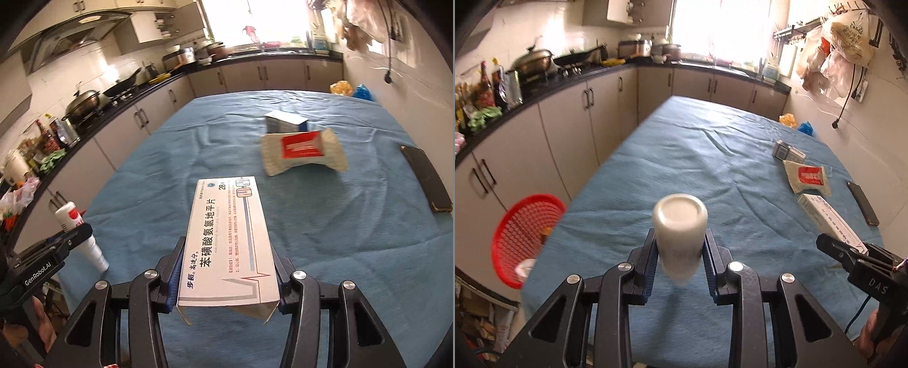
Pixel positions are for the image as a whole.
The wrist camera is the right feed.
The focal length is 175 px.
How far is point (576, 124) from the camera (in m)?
0.859
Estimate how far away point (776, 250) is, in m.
0.190
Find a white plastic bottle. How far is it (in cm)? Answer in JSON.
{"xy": [680, 226], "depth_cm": 8.4}
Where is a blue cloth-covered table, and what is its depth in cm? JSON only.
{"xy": [710, 147], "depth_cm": 34.6}
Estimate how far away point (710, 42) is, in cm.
131.9
